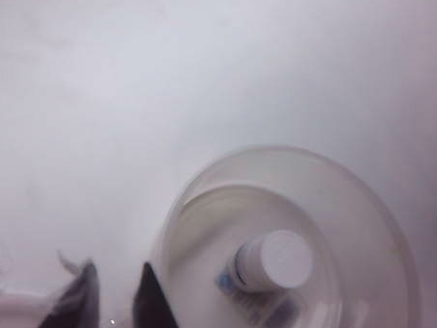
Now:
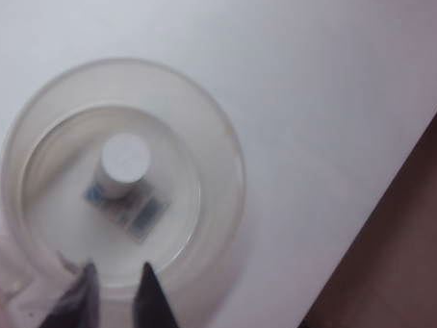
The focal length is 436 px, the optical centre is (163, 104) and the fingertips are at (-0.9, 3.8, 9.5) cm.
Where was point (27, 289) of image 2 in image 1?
out of view
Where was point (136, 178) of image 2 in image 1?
[293, 284]
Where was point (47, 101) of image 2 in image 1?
[210, 174]
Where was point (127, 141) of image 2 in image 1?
[289, 241]
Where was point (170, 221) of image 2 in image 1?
out of view
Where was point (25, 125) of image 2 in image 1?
[187, 193]
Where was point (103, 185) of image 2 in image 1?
[247, 278]
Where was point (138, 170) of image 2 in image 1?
[296, 277]
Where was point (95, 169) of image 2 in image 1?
[235, 257]
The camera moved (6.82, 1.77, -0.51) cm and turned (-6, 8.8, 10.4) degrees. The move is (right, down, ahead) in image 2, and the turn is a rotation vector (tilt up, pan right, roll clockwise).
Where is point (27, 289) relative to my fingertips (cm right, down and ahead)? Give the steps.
Match in image 1: out of view, so can't triangulate
Depth by eye ≈ 30.1 cm
Right of the camera ≈ -9.3 cm
Down from the camera ≈ 12.6 cm
From the fingertips = (right, down, depth) - fingertips = (-9.3, 12.6, 30.1) - (-0.9, 3.8, 9.5) = (-8.4, 8.8, 20.6) cm
Between the fingers? no
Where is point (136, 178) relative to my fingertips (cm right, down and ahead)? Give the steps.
Match in image 1: (293, 284)
Lens distortion: small
Corrected for the turn = (293, 284) rotated by (6, -8.8, -10.4) degrees = (244, 209)
Shift in x = 244 - 136 = 108 px
Pixels from centre = 244 - 163 = 81 px
Depth = (focal length × move right - pixels from centre × move ahead) / shift = (436 × 6.82 - 81 × (-0.51)) / 108 = (2973.52 - (-41.31)) / 108 = 3014.83 / 108 = 27.9 cm
Right of the camera = (x - centre x) × depth / focal length = (136 - 163) × 27.9 / 436 = -1.7 cm
Down from the camera = (y - centre y) × depth / focal length = (178 - 104) × 27.9 / 436 = 4.7 cm
From the fingertips = (right, down, depth) - fingertips = (-1.7, 4.7, 27.9) - (-0.9, 3.8, 9.5) = (-0.8, 0.9, 18.4) cm
Between the fingers? no
